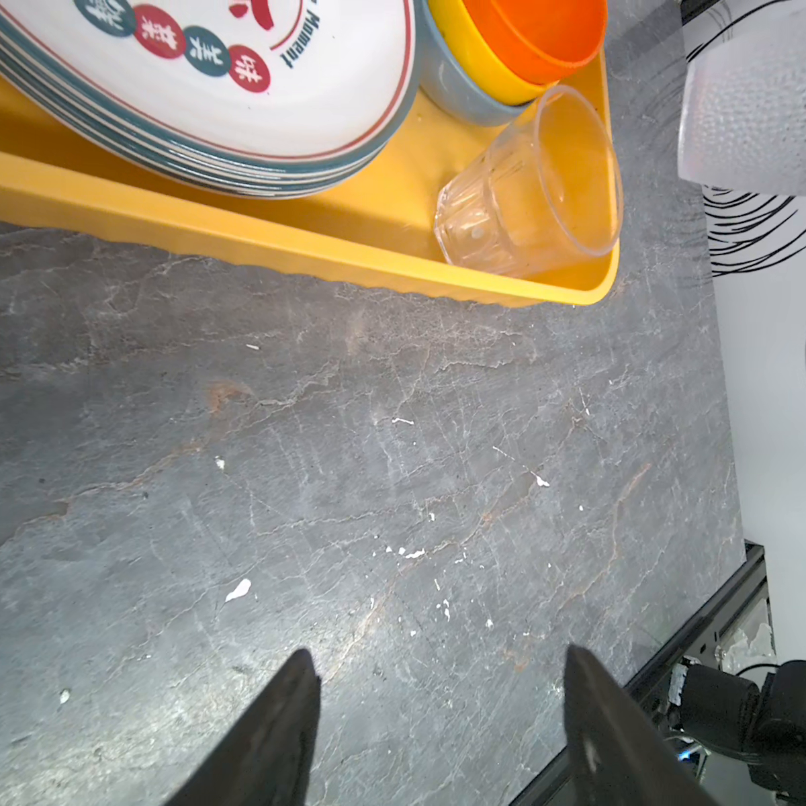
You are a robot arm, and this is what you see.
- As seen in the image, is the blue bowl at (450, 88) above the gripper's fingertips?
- Yes
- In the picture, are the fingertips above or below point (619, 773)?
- Above
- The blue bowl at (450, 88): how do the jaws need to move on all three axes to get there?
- Right: 0.008 metres, up: 0.127 metres, forward: 0.251 metres
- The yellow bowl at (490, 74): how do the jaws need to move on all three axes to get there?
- Right: 0.030 metres, up: 0.132 metres, forward: 0.240 metres
